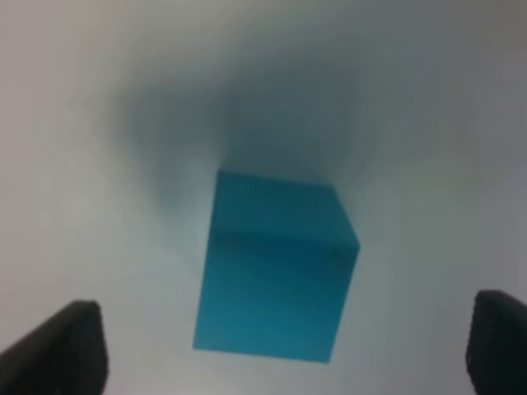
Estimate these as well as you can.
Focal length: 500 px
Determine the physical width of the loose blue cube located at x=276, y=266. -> About 3.8 centimetres.
